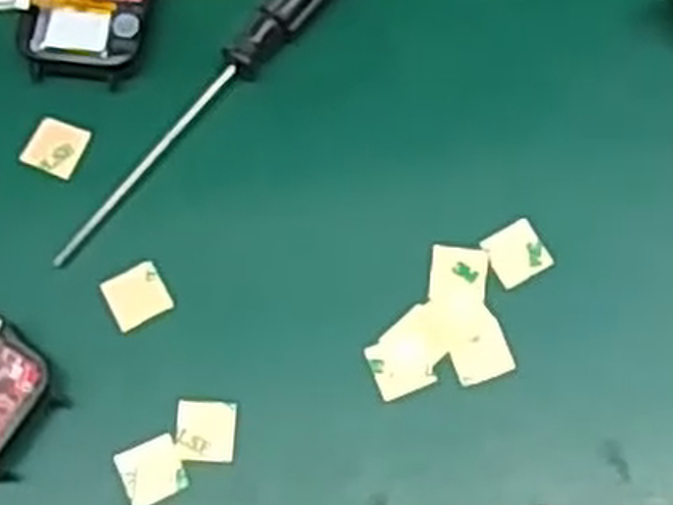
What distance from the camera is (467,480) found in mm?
308

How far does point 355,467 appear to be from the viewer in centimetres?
31.0

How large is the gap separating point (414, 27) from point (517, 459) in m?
0.129

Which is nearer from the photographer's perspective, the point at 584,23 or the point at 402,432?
the point at 402,432

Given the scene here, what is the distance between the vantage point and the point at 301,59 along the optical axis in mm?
345

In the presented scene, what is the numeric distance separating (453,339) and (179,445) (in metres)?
0.077

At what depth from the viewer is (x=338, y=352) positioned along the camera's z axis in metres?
0.320

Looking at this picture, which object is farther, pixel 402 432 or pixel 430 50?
pixel 430 50

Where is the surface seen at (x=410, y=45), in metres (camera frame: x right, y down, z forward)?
(0.022, -0.061, 0.346)

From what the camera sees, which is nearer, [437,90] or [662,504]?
[662,504]

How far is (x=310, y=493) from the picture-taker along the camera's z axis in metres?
0.309

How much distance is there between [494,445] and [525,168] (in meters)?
0.079

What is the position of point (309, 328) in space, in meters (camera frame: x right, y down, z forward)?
(-0.007, 0.021, 0.323)

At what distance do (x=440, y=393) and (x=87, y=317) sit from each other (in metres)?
0.098

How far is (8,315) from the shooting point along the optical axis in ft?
1.056

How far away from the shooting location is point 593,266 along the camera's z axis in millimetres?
323

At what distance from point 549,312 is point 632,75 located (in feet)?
0.248

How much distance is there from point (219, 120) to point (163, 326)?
62 mm

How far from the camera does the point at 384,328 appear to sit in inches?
12.66

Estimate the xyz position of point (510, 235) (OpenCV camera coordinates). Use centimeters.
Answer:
(4.9, -0.5, 32.8)

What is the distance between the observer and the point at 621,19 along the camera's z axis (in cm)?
34.5
